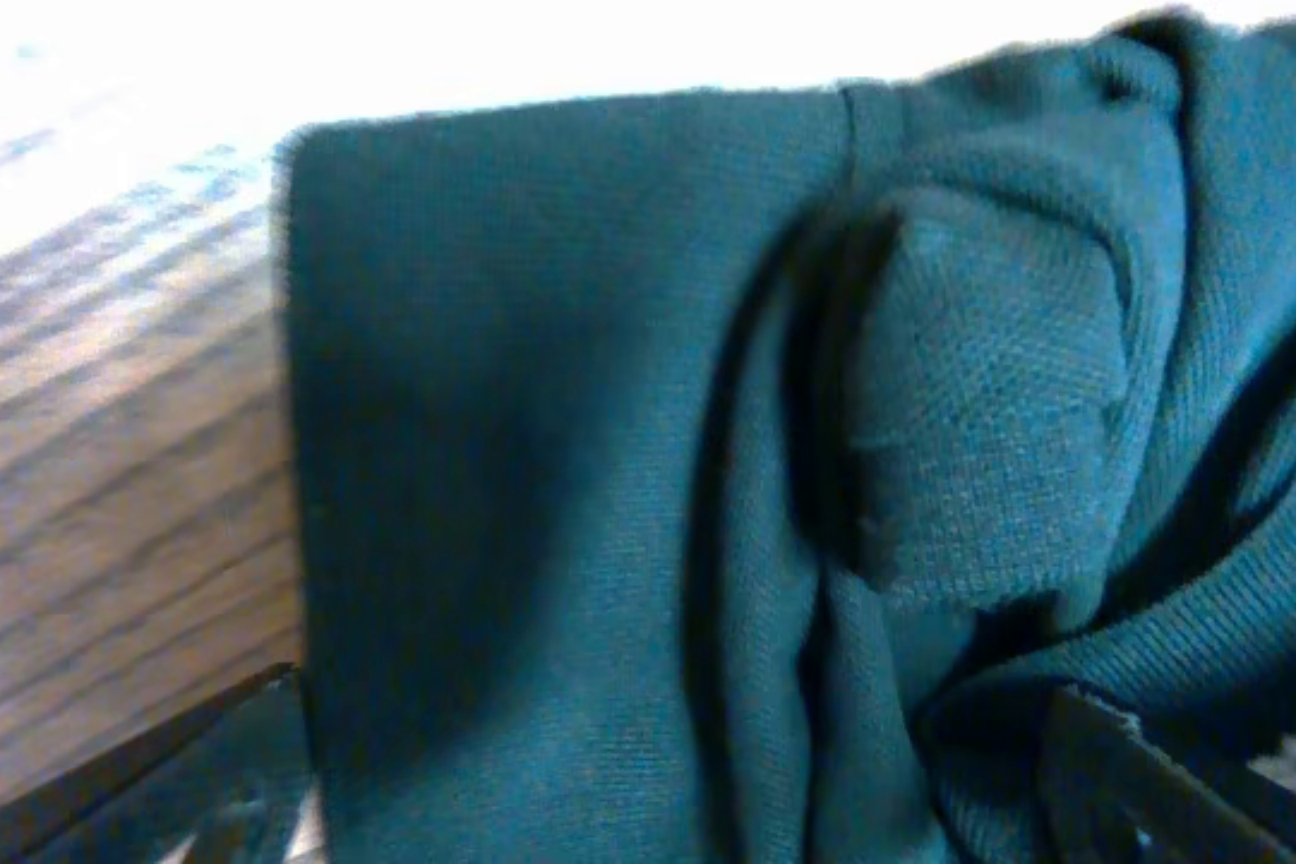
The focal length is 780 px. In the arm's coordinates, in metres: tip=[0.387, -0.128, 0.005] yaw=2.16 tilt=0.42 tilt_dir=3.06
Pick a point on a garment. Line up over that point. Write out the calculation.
Garment: at (867, 406)
Going straight down, the gripper lands at: (677, 708)
Offset right in the image ≈ 0.016 m
Offset up in the image ≈ 0.039 m
Image right, in the arm's axes = (cos(yaw), sin(yaw)) = (cos(2.16), sin(2.16)) = (-0.556, 0.831)
Image up, in the arm's axes = (-sin(yaw), cos(yaw)) = (-0.831, -0.556)
Move = offset right · image right + offset up · image up = 0.016 · (-0.556, 0.831) + 0.039 · (-0.831, -0.556) = (-0.041, -0.008) m
Goal = tip + move = (0.387, -0.128) + (-0.041, -0.008) = (0.346, -0.136) m
Distance to move = √((-0.041)² + (-0.008)²) = 0.042 m
Lined up already (within 0.02 m)? 0.042 ≥ 0.02, so no
